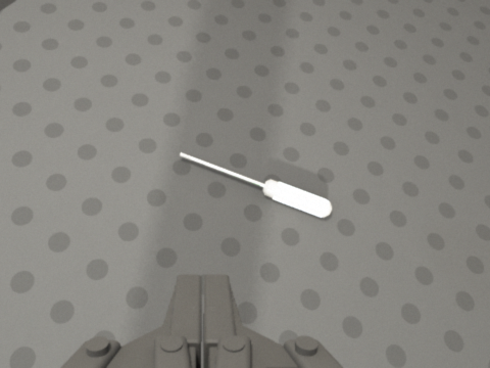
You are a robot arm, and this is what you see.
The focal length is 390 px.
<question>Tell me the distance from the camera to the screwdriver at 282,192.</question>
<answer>328 millimeters.</answer>
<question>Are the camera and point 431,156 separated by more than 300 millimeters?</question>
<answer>Yes.</answer>
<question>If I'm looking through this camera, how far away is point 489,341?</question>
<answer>321 millimeters.</answer>
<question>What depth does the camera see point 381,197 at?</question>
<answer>364 millimeters.</answer>
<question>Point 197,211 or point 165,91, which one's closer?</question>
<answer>Point 197,211.</answer>
